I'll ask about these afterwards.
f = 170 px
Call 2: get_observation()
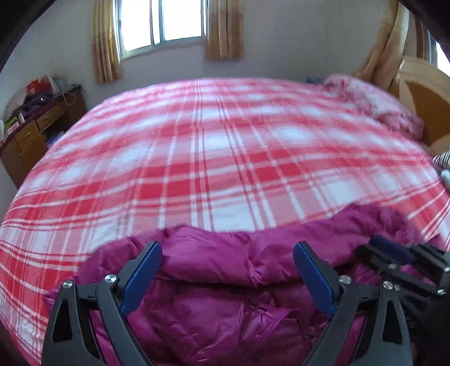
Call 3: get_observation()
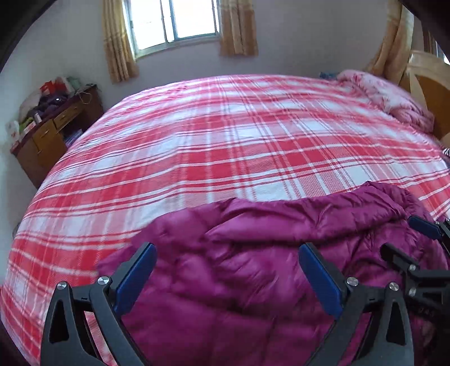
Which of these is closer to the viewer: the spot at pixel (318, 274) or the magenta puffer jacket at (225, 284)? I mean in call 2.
spot at pixel (318, 274)
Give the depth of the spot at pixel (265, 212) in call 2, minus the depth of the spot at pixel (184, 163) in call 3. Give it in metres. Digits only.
-0.092
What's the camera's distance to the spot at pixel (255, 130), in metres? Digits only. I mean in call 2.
0.348
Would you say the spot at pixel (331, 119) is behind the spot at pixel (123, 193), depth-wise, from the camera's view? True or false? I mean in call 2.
True.
